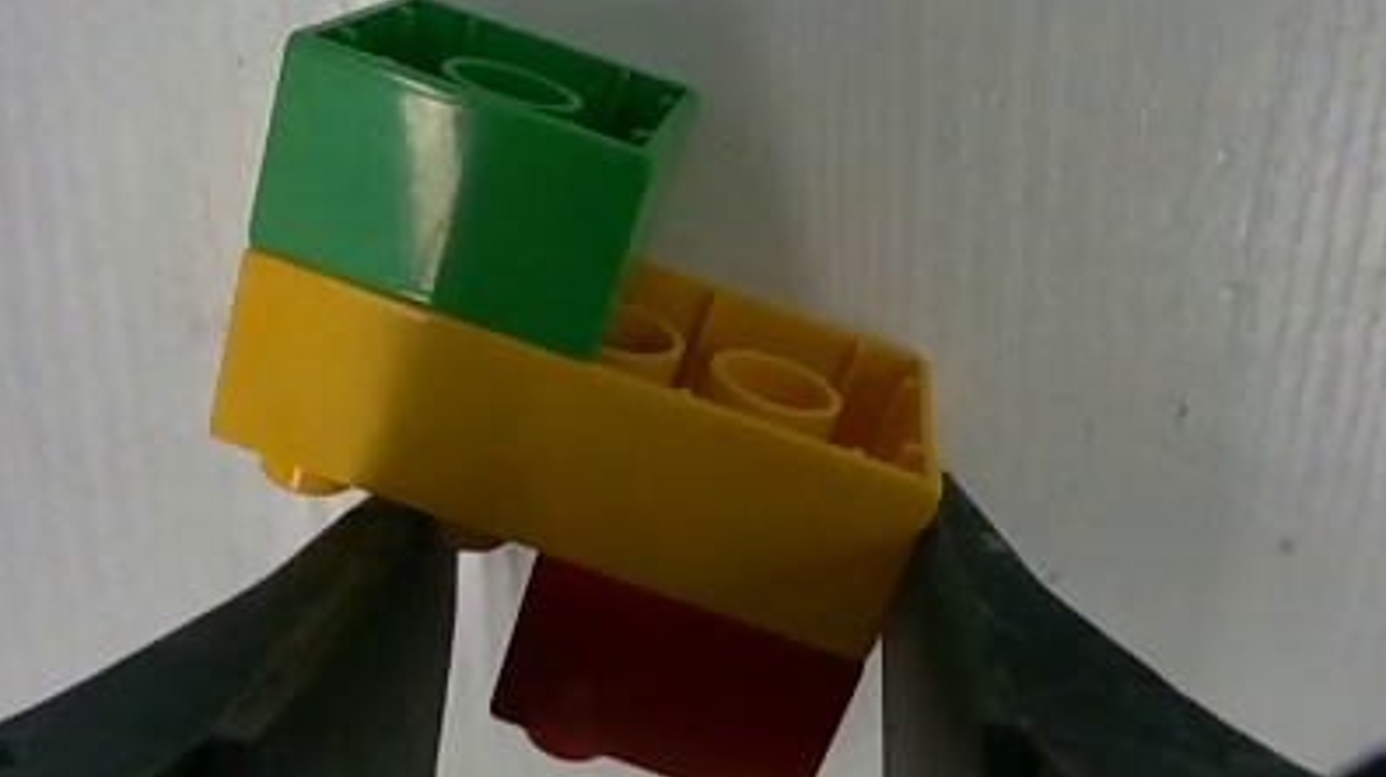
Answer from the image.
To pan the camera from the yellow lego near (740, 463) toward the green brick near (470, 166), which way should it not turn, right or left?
right

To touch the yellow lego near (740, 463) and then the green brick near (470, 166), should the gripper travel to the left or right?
left

